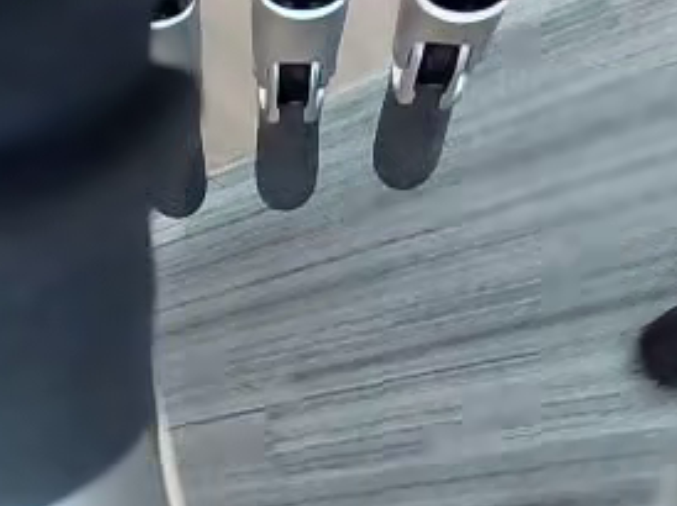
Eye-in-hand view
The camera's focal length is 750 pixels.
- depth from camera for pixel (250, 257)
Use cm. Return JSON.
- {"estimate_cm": 68.8}
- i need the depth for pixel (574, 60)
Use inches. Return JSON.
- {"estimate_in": 24.2}
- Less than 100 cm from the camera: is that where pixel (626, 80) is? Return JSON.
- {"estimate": true}
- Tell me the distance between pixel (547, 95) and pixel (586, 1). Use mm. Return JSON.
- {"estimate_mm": 67}
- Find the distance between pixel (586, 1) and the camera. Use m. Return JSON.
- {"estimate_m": 0.616}
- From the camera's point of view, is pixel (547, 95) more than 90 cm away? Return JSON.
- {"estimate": false}
